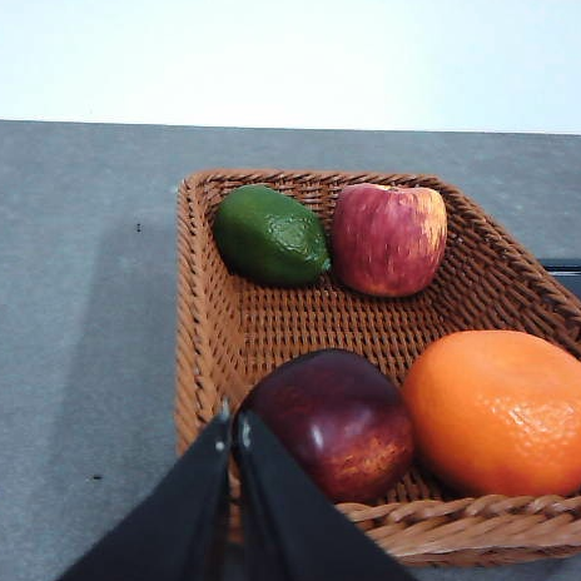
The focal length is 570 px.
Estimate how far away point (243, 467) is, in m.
0.10
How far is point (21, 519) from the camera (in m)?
0.24
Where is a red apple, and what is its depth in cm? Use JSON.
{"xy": [390, 228], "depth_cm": 33.2}
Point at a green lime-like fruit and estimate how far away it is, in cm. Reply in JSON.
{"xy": [269, 237], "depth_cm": 35.1}
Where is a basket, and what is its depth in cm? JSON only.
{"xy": [239, 328], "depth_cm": 33.5}
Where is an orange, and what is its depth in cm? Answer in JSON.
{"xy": [509, 413], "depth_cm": 20.8}
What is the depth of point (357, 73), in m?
0.69
